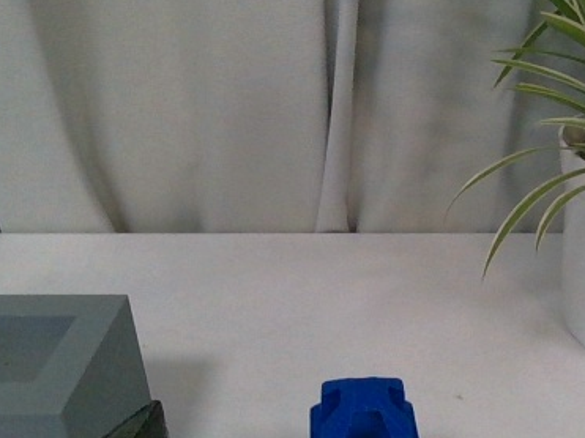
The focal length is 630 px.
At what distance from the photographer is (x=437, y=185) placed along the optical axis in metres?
0.564

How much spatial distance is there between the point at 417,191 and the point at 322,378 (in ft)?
0.751

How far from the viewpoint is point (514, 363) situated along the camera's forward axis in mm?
403

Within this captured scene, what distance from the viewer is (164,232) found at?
2.059 ft

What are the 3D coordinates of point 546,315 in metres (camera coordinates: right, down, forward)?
(0.190, 0.072, 0.450)

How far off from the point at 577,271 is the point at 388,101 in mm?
214

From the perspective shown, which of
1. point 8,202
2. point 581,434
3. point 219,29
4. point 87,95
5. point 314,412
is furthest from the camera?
point 8,202

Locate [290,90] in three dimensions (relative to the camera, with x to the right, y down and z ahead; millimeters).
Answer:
(0, -102, 519)

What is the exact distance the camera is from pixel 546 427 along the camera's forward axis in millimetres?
346

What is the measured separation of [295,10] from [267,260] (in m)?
0.207

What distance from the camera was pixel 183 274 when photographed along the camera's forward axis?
0.543 meters

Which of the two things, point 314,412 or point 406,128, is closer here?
point 314,412

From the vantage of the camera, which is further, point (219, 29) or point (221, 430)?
point (219, 29)

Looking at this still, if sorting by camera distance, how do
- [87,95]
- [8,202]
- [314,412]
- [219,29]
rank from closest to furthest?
[314,412] → [219,29] → [87,95] → [8,202]

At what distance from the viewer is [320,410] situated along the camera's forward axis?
27.0 centimetres

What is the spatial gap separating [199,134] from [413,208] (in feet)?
0.663

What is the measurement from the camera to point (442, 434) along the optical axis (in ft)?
1.146

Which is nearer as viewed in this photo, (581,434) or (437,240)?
(581,434)

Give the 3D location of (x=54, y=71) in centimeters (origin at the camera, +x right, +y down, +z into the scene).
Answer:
(-18.7, -11.6, 53.4)

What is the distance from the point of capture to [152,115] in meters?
0.560

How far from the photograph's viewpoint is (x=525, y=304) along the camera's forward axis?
46.5 cm

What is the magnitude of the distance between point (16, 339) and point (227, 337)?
15.2cm

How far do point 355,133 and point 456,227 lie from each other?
0.137 metres
